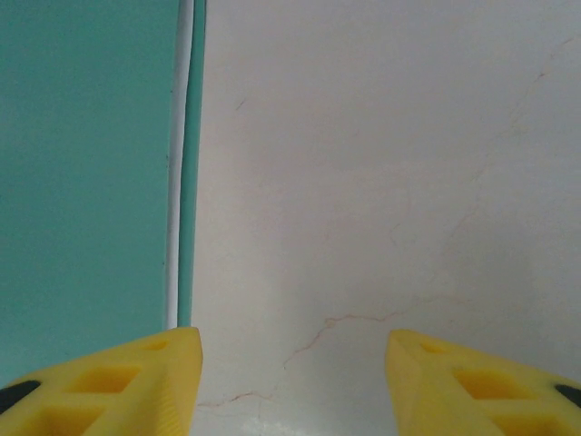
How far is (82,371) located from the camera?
0.068 metres

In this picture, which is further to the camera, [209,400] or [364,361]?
[209,400]

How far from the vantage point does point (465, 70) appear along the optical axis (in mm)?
130

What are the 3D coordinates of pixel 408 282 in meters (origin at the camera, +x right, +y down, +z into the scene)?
(0.045, 0.024, 0.133)

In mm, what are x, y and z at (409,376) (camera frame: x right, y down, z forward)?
(26, 34, 77)

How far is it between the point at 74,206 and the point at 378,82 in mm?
198

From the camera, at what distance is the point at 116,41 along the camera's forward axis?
22.1 centimetres

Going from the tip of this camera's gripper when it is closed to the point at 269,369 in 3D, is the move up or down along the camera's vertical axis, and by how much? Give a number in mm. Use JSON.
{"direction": "down", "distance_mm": 32}

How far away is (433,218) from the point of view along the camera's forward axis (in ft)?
0.429

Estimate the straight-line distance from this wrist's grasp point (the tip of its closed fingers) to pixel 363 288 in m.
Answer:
0.054

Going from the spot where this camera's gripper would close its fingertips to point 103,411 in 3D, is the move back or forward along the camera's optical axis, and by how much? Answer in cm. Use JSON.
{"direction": "back", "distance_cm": 3.8}

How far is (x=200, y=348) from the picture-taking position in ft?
0.312

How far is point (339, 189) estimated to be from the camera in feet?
0.487

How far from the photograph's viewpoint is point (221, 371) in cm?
16.6

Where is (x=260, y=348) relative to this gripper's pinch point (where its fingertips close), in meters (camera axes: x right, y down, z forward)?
(-0.014, 0.024, 0.064)

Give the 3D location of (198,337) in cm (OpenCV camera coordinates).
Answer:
(-2.3, 3.1, 9.2)

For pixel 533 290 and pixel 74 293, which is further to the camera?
pixel 74 293

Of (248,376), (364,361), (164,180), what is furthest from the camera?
(164,180)

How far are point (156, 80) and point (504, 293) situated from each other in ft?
0.657

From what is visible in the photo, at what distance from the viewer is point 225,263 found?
17.1 centimetres

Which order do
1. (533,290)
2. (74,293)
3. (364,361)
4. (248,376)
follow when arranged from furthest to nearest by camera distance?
(74,293) > (248,376) > (364,361) > (533,290)

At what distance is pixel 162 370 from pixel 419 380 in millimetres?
51

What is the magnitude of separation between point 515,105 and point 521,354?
84mm

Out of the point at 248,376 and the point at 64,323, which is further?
the point at 64,323

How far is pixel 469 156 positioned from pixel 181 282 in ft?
0.469

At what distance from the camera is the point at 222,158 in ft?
0.582

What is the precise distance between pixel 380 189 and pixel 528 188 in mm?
49
